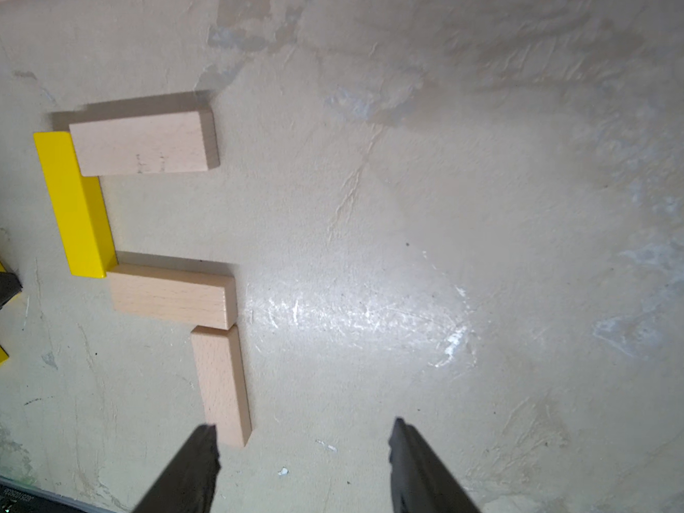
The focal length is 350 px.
What side-to-side motion aligns the claw with the pale wood block at (159, 293)? -> Taken left-right from the claw, the pale wood block at (159, 293) is located 98 millimetres to the left.
What is the Euclidean distance from the gripper fingertips to the yellow plank at (76, 194)? -> The gap from the gripper tips to the yellow plank at (76, 194) is around 215 millimetres.
what's the side-to-side gap from the fingers to the pale natural-wood rectangular plank at (149, 144) -> Lining my fingers up with the pale natural-wood rectangular plank at (149, 144) takes a sideways move of 89 millimetres to the left.
